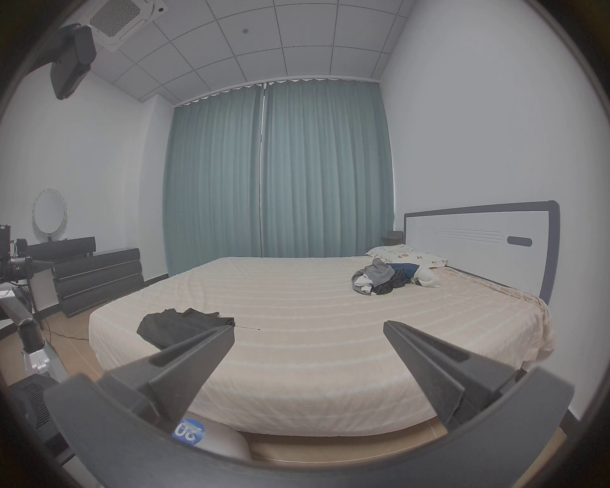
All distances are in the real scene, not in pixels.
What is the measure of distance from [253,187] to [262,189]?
12.6 cm

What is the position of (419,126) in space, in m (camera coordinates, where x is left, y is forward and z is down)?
(-1.113, 1.184, -1.144)

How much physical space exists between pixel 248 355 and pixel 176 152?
9.739 ft

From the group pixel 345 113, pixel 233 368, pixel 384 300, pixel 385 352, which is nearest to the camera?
pixel 233 368

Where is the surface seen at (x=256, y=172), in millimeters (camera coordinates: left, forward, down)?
(608, 1955, -903)

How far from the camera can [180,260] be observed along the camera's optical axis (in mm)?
2133

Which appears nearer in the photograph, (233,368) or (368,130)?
(233,368)

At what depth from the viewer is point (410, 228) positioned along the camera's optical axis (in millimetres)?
1554

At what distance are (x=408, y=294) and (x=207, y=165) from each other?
2.613 meters

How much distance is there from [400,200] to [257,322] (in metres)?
1.964

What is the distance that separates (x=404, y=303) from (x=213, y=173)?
2465 mm

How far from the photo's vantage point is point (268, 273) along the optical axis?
3.748 ft

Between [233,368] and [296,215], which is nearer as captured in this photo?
[233,368]

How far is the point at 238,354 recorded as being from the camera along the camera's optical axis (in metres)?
0.366

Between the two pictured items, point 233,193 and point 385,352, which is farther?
point 233,193

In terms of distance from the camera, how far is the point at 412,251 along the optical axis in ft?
4.176

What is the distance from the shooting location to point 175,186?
2.006m

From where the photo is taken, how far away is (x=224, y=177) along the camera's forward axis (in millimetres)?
1975

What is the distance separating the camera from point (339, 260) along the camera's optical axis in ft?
5.236

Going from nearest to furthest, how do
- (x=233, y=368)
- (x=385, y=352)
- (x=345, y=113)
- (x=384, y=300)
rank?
(x=233, y=368)
(x=385, y=352)
(x=384, y=300)
(x=345, y=113)

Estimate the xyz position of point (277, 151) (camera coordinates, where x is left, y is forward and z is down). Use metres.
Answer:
(0.349, 1.908, -1.177)

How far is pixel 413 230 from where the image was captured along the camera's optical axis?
4.908 feet

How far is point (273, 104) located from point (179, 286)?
242.3 cm
